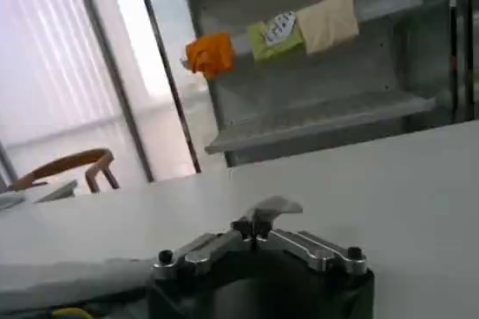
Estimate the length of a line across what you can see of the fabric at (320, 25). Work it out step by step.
Real size ≈ 18.8 cm
Endpoints: (301, 31), (355, 16)
Size in the image = √((355 - 301)² + (31 - 16)²) = 56 px
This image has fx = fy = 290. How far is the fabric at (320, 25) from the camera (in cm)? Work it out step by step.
Distance from the camera = focal length · real size / size in the image = 290 · 18.8 / 56 = 97.4 cm
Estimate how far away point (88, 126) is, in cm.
205.4
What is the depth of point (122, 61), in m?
1.84
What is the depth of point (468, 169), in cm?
39.1
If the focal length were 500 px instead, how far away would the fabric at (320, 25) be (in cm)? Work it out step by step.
Distance from the camera = focal length · real size / size in the image = 500 · 18.8 / 56 = 167.9 cm
